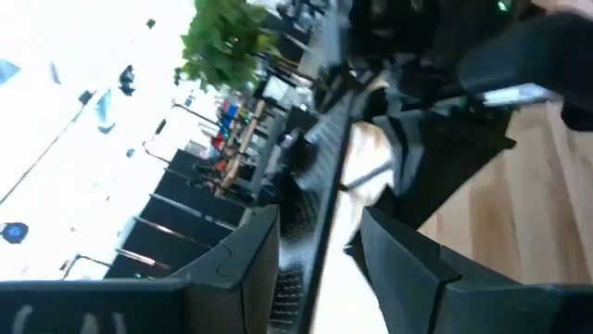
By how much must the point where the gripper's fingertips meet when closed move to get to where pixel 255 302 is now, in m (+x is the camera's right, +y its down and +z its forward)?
(-0.020, 0.011, -0.042)

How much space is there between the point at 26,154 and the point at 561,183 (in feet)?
14.142

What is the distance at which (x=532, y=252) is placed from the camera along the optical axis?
0.243 m

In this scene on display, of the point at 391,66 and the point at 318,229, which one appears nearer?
the point at 391,66

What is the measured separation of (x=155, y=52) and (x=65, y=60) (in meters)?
0.882

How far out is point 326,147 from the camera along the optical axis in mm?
393

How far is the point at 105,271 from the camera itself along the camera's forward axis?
3782 millimetres

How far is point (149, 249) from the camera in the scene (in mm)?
3996

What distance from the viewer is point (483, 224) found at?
0.295 metres

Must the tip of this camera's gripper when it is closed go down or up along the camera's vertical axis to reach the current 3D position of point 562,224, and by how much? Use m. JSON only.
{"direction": "down", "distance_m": 0.024}

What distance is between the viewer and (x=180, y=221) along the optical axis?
13.542ft

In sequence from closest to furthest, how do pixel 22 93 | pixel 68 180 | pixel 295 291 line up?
pixel 295 291, pixel 22 93, pixel 68 180

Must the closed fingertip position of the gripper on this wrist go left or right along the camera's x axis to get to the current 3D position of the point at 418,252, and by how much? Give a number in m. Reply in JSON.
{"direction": "right", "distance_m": 0.018}

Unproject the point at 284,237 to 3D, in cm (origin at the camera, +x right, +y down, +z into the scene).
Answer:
(-1.7, 8.4, 37.6)

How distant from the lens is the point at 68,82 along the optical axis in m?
3.115

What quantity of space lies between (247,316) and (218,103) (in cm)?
423.7

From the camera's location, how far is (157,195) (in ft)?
13.229

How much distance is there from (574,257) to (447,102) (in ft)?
0.542

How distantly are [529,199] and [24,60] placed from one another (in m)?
3.917

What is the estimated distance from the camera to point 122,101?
142.99 inches

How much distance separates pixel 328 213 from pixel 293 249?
2.52 inches

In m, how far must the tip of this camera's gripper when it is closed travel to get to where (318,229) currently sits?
0.198

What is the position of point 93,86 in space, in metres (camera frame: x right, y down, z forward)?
(-2.264, -0.913, 3.273)

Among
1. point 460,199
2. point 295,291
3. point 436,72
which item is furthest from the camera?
point 460,199

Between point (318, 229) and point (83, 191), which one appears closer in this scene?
point (318, 229)

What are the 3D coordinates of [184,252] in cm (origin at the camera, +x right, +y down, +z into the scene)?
(-156.7, 114.4, 412.0)
